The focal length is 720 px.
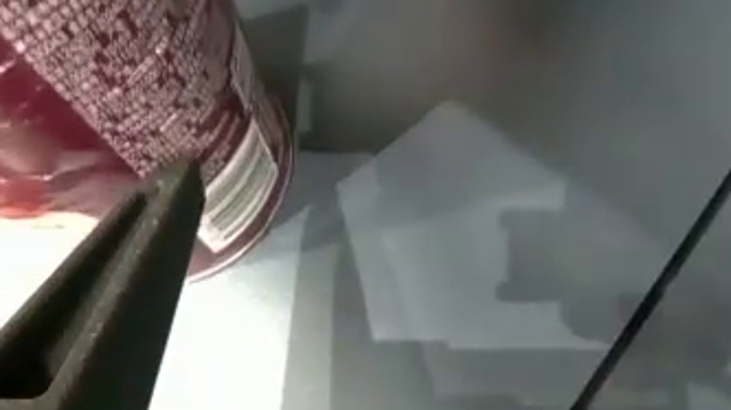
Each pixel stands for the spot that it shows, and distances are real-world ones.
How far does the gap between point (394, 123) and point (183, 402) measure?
0.095 meters

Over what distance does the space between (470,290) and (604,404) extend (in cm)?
4.6

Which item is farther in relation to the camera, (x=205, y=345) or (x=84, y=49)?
(x=205, y=345)

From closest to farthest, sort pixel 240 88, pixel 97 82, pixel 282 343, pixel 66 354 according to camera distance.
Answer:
pixel 66 354 → pixel 97 82 → pixel 240 88 → pixel 282 343

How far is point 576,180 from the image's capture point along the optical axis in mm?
203

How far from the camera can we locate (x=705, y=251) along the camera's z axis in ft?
0.642

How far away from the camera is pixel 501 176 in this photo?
20.5cm

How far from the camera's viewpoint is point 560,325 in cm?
19.1

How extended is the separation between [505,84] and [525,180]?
0.031 m

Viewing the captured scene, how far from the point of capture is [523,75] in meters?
0.214

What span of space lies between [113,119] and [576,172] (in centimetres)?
13.2

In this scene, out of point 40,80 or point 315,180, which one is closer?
point 40,80

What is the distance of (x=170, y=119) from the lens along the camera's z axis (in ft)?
0.430

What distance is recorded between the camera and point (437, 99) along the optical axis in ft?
0.697

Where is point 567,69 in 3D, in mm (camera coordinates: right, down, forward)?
(62, -42, 214)

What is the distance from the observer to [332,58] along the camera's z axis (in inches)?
8.54

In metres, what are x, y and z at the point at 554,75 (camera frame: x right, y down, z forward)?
(0.058, -0.039, 0.214)

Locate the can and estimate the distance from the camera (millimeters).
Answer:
(62, 9), 98 millimeters
